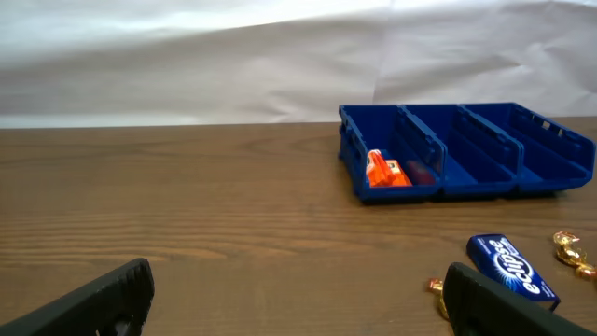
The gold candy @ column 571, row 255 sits 36.0 centimetres from the gripper's fingertips.
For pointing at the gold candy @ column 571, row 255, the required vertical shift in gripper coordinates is down.
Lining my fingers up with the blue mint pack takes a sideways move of 18.6 centimetres right.
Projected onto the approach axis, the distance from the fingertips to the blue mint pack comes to 15.8 centimetres.
